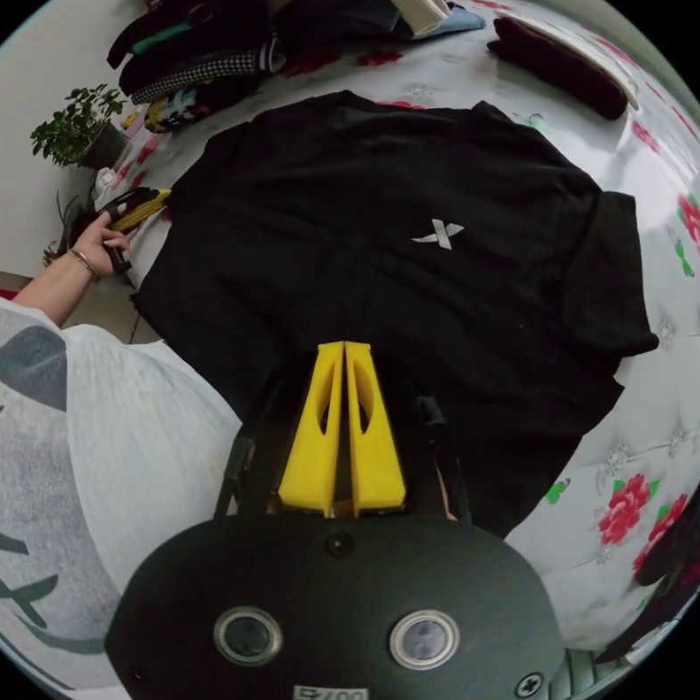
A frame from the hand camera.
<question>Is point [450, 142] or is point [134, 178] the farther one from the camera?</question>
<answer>point [134, 178]</answer>
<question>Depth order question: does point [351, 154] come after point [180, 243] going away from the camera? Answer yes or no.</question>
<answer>no</answer>
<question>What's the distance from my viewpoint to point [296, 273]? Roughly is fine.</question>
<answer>approx. 22 centimetres</answer>
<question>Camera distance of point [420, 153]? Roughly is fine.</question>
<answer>approx. 20 centimetres</answer>
